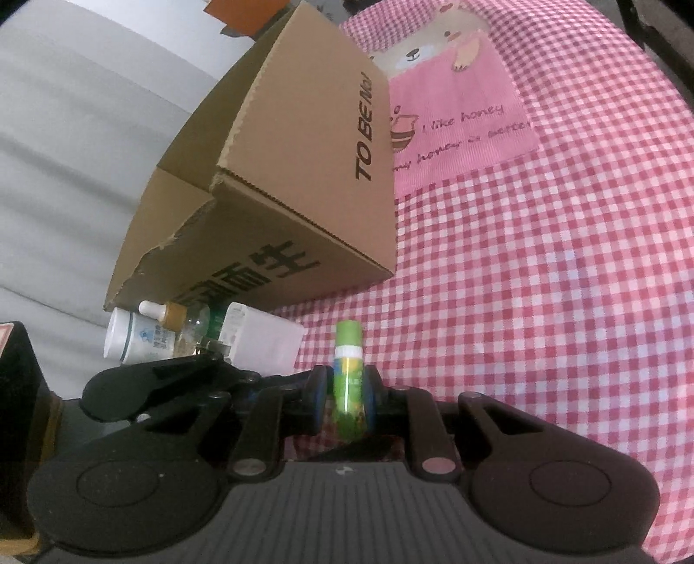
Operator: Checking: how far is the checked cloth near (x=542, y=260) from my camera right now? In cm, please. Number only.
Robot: 10.0
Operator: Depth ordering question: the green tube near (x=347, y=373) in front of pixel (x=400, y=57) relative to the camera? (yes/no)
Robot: yes
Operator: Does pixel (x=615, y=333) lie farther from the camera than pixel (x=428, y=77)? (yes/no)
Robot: no
